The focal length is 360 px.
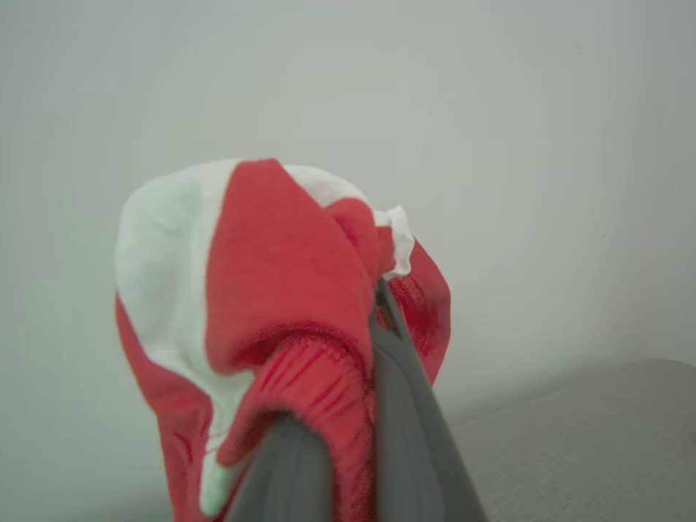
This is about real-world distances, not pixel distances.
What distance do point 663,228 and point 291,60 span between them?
2.536 feet

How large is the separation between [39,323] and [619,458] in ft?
2.427

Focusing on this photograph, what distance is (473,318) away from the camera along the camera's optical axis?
1.993 ft

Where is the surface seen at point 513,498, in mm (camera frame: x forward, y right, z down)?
(384, 191, 274)

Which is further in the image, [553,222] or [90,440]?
[553,222]

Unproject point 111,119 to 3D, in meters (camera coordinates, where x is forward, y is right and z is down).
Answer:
(0.383, -0.258, -0.154)

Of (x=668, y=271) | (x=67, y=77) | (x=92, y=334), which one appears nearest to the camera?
(x=67, y=77)

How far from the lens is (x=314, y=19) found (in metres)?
0.411

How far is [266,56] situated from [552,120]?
1.392 ft

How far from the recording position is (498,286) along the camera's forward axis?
1.981 ft

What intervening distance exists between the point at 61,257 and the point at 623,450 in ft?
2.419

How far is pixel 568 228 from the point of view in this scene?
0.616m

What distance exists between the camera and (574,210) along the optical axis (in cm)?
60.8

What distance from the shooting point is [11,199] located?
0.373 m

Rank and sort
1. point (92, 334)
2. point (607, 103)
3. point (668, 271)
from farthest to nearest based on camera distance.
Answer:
point (668, 271) → point (607, 103) → point (92, 334)

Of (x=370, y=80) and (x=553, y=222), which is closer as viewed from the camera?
(x=370, y=80)

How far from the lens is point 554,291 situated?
64.8 centimetres

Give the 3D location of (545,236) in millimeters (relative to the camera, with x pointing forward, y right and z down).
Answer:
(605, 341, -42)

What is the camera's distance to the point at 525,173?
55.5 centimetres

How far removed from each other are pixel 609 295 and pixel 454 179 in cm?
45.5

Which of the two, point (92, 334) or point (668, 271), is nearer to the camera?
point (92, 334)

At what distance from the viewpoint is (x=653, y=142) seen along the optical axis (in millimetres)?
606

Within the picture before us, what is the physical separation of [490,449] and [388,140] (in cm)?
43.9
